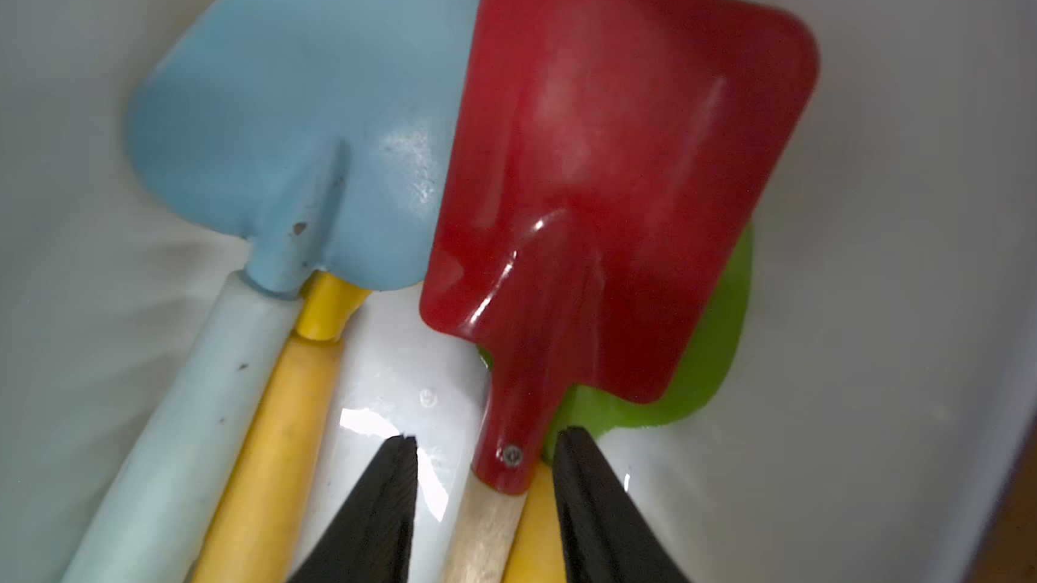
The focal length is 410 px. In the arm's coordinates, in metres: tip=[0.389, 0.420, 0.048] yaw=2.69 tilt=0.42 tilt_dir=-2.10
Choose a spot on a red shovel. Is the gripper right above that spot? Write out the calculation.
Red shovel: at (604, 166)
Going straight down, the gripper lands at: (487, 434)
Offset right in the picture: about 0.028 m
Offset up in the picture: about 0.067 m
Picture right, in the arm's axes = (cos(yaw), sin(yaw)) = (cos(2.69), sin(2.69)) = (-0.900, 0.436)
Picture up, in the arm's axes = (-sin(yaw), cos(yaw)) = (-0.436, -0.900)
Move = offset right * picture right + offset up * picture up = 0.028 * (-0.900, 0.436) + 0.067 * (-0.436, -0.900) = (-0.054, -0.048) m
New position = tip + move = (0.389, 0.420) + (-0.054, -0.048) = (0.335, 0.372) m
Length of the move = sqrt((-0.054)^2 + (-0.048)^2) = 0.072 m
Lined up (within 0.02 m)? 0.072 >= 0.02, so no
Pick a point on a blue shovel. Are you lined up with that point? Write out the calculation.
Blue shovel: at (317, 72)
Going straight down, the gripper lands at: (487, 434)
Offset right in the picture: about -0.040 m
Offset up in the picture: about 0.086 m
Picture right, in the arm's axes = (cos(yaw), sin(yaw)) = (cos(2.69), sin(2.69)) = (-0.900, 0.436)
Picture up, in the arm's axes = (-sin(yaw), cos(yaw)) = (-0.436, -0.900)
Move = offset right * picture right + offset up * picture up = -0.040 * (-0.900, 0.436) + 0.086 * (-0.436, -0.900) = (-0.001, -0.095) m
New position = tip + move = (0.389, 0.420) + (-0.001, -0.095) = (0.388, 0.325) m
Length of the move = sqrt((-0.001)^2 + (-0.095)^2) = 0.095 m
Lined up (within 0.02 m)? 0.095 >= 0.02, so no
